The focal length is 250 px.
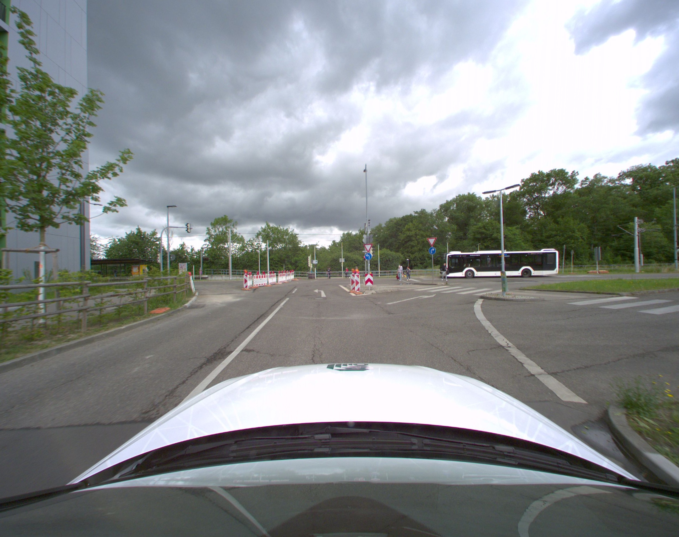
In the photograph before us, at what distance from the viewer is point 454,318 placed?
7753mm

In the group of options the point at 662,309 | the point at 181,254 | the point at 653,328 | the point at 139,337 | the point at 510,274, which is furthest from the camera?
the point at 181,254

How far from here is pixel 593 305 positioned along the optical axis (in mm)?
10041

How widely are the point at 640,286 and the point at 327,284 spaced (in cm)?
2080

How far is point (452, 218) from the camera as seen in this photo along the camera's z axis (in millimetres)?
73434

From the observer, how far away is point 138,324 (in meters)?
6.74

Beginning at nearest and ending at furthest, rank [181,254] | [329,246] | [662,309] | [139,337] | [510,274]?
[139,337], [662,309], [510,274], [181,254], [329,246]

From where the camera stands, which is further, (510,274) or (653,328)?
(510,274)

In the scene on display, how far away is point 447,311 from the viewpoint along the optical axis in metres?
9.10

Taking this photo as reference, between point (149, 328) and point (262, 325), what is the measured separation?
2.89m

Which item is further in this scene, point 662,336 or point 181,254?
point 181,254

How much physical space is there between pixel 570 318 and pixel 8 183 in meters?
15.0

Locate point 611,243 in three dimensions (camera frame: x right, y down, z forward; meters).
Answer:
(56.19, -4.83, 53.50)

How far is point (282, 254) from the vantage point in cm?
5060

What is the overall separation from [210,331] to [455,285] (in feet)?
58.2

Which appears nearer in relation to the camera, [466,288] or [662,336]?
[662,336]

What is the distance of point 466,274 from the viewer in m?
28.4

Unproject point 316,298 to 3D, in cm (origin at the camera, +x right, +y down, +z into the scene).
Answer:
(-149, 166, 1372)

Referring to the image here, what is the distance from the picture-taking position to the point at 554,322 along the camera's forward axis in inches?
283

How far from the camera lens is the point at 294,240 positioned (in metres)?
49.9

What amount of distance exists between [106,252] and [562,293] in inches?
2791

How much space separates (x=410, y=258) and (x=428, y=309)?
6262 cm

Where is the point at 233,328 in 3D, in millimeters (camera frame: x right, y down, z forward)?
(-2880, 1571, 6586)
